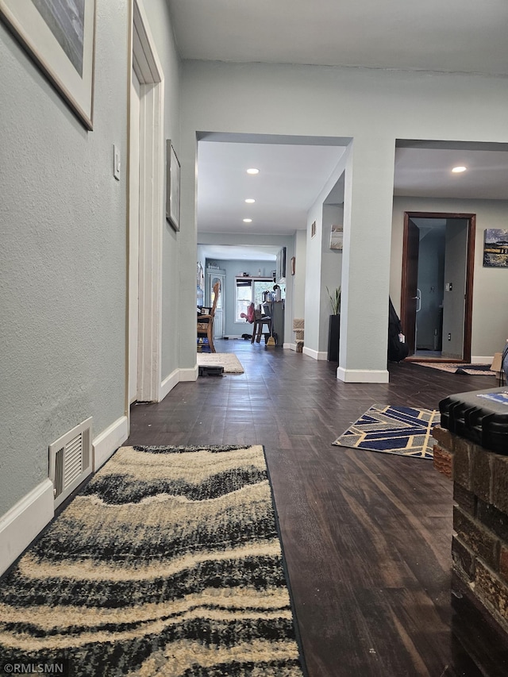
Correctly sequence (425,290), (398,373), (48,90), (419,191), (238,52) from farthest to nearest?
(425,290)
(419,191)
(398,373)
(238,52)
(48,90)

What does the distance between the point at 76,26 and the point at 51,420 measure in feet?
3.59

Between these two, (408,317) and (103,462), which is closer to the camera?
(103,462)

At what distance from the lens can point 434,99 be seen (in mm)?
3635

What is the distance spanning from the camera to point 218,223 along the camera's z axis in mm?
8383

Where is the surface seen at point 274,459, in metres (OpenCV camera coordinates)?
(0.07, 0.45, 1.59)

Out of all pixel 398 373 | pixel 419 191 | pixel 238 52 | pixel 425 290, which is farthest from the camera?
pixel 425 290

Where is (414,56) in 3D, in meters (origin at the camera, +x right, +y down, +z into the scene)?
(1.26, -2.21, 3.39)

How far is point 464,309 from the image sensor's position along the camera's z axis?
634 centimetres

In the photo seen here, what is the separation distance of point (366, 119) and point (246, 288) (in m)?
10.8

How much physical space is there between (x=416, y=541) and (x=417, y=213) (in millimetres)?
6036

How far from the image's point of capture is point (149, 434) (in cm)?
193

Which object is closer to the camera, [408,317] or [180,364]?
[180,364]

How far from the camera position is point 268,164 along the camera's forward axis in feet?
16.9

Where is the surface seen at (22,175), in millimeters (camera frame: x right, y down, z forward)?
(-506, -357, 947)

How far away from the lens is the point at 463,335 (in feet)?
20.8

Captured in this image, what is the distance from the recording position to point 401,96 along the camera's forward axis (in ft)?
11.9

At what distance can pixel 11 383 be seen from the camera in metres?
0.91

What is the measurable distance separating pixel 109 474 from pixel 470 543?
41.5 inches

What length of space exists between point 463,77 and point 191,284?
2850mm

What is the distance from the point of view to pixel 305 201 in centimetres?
664

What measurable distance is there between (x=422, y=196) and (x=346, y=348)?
3574mm

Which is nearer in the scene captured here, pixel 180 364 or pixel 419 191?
pixel 180 364
